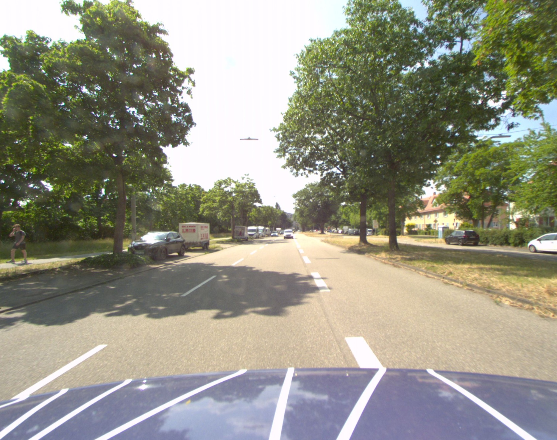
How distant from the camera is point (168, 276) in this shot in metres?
10.8

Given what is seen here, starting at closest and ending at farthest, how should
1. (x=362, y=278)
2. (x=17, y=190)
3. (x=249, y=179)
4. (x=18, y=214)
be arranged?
(x=362, y=278) < (x=17, y=190) < (x=18, y=214) < (x=249, y=179)

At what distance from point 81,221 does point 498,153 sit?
4800cm

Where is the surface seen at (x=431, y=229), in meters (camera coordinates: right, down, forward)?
(36.95, 2.40, 63.41)

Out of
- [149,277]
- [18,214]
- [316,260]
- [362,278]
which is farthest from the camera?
[18,214]

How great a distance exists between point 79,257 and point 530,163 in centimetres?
3451

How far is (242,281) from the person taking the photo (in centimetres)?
919

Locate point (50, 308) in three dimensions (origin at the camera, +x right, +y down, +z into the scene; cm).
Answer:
(-548, 214, 672)

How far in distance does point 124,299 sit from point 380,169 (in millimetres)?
13507

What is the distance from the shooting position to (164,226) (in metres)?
51.5

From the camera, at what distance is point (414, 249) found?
1844cm

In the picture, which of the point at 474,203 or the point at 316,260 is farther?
the point at 474,203

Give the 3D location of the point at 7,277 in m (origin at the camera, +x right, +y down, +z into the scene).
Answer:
(-9.10, 1.96, 9.51)

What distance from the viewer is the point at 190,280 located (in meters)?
9.67

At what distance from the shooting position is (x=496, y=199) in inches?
1088

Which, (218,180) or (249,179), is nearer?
(218,180)

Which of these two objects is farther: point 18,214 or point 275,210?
point 275,210

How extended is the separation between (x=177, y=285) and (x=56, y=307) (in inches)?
119

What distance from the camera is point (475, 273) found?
8.28m

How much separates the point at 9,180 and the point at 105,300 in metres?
21.0

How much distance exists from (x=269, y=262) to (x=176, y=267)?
4.59 m

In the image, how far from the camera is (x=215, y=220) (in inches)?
2932

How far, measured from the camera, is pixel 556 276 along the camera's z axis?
7420 mm
